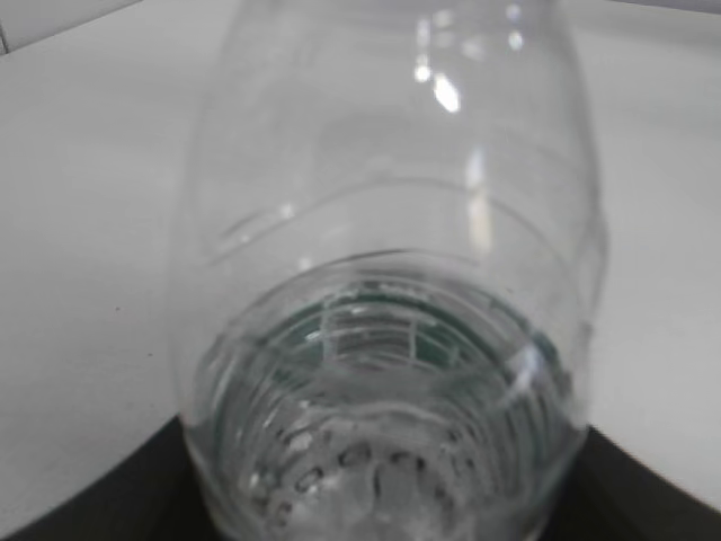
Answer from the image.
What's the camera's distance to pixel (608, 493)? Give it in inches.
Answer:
3.0 in
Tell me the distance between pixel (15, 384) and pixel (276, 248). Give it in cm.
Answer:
10.9 cm
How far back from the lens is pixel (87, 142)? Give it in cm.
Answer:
29.3 cm
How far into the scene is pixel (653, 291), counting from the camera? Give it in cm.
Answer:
22.4 cm
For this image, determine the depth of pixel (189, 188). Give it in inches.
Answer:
10.8 in
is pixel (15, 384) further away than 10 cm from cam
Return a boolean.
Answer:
true
